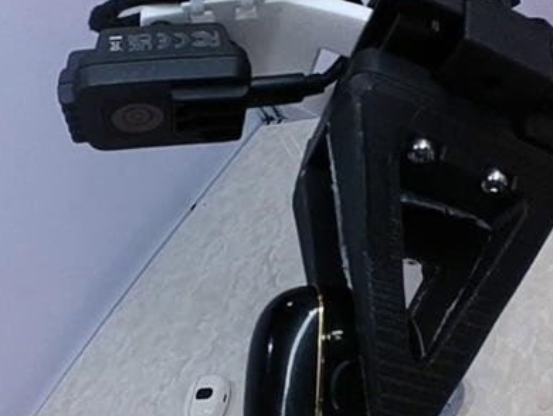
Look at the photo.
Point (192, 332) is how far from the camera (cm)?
56.6 centimetres
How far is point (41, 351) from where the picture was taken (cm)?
65.3 centimetres
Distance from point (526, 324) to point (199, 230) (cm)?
49.5 centimetres
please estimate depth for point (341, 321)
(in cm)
11.2 centimetres
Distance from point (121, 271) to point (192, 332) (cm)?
23.7 centimetres
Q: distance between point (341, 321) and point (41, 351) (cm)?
67.2 centimetres
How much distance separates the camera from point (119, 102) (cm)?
13.1 centimetres
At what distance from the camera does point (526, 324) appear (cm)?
34.9 centimetres
